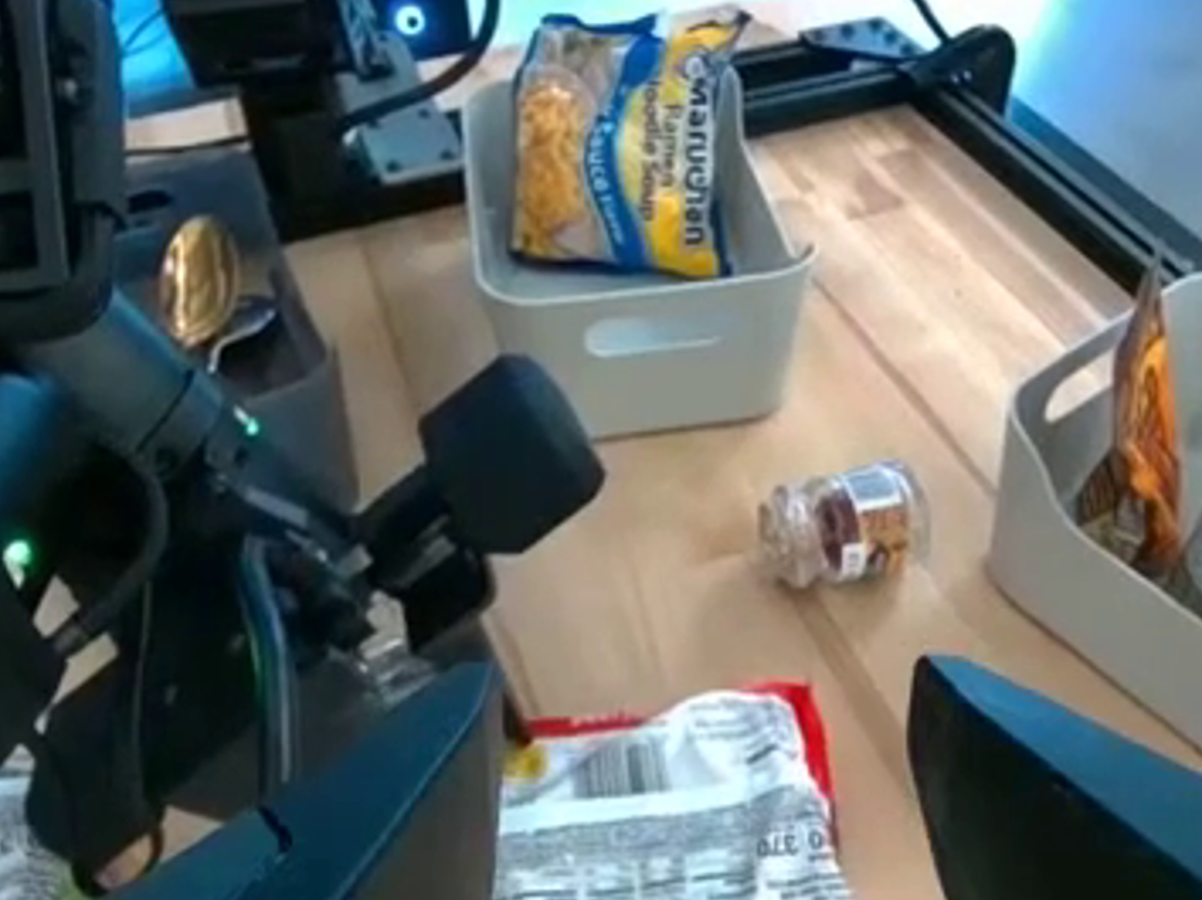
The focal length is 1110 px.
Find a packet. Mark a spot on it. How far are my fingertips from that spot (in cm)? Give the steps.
Where the fingertips would meet: at (733, 722), depth ≈ 10.9 cm
Packet: at (619, 86), depth ≈ 51.8 cm
Ahead = object depth - fingertip depth = 51.8 - 10.9 = 40.9 cm
Right of the fingertips ≈ -1.3 cm
Down from the fingertips ≈ -22.9 cm
Total distance = sqrt(ahead^2 + right^2 + down^2) = sqrt(40.9^2 + (-1.3)^2 + (-22.9)^2) = 46.9 cm
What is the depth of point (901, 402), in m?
0.500
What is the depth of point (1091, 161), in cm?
221.8
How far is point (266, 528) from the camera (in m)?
0.270
